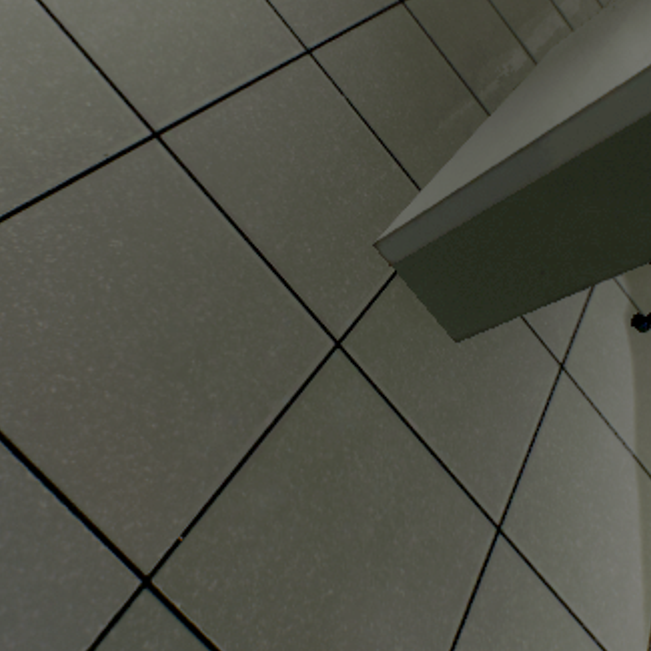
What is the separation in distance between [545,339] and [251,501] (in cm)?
92

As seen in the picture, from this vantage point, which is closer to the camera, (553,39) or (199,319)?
(199,319)

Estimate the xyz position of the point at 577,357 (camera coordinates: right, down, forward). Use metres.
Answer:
(0.68, 0.08, 1.67)

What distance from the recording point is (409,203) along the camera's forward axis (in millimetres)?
1476

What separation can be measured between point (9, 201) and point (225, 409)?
443 mm

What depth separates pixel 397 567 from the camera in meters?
1.15

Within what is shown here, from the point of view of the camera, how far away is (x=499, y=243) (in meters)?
1.19

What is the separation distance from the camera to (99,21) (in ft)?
3.73

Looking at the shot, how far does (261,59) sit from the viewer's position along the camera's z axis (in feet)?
4.41

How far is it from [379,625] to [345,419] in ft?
1.08

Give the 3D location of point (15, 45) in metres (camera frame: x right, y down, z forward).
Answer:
(-0.49, -0.46, 1.03)

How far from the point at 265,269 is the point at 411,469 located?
46cm

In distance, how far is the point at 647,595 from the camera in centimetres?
152

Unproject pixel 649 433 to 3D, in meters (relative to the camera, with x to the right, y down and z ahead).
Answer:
(0.91, 0.29, 1.76)

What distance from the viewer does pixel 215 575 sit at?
97 cm

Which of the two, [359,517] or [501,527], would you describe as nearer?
[359,517]

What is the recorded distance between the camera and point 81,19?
1118 mm

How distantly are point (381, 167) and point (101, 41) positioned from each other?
639mm

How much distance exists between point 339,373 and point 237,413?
0.73 feet

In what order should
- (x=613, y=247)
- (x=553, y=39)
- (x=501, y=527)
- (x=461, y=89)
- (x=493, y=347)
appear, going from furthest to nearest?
1. (x=553, y=39)
2. (x=461, y=89)
3. (x=493, y=347)
4. (x=501, y=527)
5. (x=613, y=247)

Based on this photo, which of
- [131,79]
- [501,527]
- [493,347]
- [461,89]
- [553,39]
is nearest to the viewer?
[131,79]

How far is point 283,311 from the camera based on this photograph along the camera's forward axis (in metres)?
1.18
